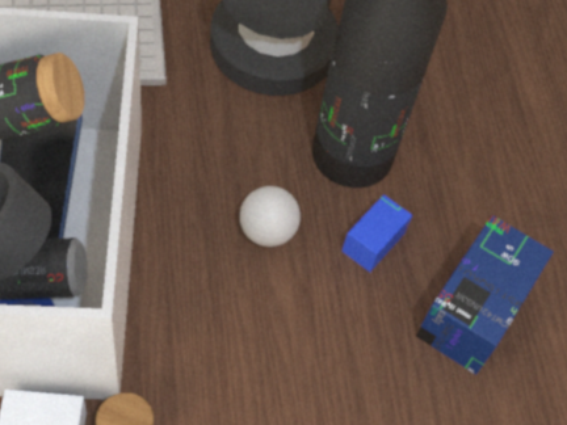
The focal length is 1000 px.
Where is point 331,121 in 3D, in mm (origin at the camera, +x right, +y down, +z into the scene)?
(46, -88, 965)

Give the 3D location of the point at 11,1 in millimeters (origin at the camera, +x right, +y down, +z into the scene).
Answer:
(-299, -231, 1092)

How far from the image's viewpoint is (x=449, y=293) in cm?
90.1

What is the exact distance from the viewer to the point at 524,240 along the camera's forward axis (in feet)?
3.08

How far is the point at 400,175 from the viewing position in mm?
1047

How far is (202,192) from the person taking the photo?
1010mm

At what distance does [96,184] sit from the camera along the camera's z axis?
998 millimetres

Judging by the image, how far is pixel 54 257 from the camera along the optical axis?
33.93 inches

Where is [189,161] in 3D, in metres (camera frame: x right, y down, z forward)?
(-0.097, -0.052, 1.028)

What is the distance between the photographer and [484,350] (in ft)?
2.94

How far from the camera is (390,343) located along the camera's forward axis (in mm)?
945

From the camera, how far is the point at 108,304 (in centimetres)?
74.9
